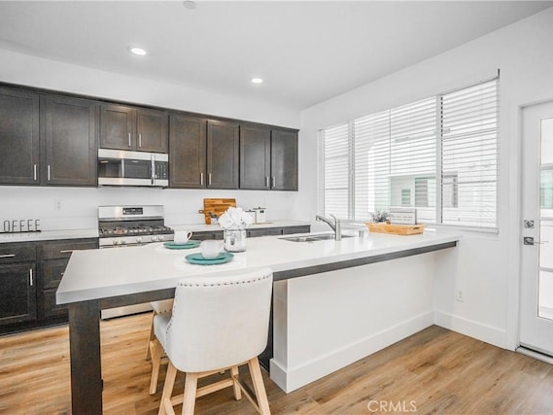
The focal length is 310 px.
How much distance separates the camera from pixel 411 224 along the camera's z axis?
9.93 feet

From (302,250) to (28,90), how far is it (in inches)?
127

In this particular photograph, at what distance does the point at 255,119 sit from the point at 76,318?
403 centimetres

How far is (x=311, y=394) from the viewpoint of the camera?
6.68 ft

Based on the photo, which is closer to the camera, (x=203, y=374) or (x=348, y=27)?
(x=203, y=374)

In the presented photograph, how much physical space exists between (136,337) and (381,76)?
383cm

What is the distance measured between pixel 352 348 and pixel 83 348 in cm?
185

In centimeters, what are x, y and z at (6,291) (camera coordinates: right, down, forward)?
(-250, 77, 295)

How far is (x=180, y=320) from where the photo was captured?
1.33 metres

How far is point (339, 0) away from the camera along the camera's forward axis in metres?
2.33

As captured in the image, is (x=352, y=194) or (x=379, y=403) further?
(x=352, y=194)

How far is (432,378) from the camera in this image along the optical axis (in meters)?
2.20

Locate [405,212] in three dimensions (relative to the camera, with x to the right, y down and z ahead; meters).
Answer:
(1.30, 0.05, 3.12)

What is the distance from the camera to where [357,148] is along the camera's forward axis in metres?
4.23

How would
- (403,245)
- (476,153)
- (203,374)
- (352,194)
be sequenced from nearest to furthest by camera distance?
(203,374)
(403,245)
(476,153)
(352,194)

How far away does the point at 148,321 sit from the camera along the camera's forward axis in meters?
3.34

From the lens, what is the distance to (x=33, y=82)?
3329 mm

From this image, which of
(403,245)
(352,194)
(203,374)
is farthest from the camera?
(352,194)

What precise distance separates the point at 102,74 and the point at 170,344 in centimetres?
347

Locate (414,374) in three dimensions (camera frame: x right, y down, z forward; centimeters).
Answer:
(100, 121, 225)

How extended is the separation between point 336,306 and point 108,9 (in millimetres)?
2864

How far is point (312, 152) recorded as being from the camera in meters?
4.97

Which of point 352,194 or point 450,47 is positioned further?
point 352,194
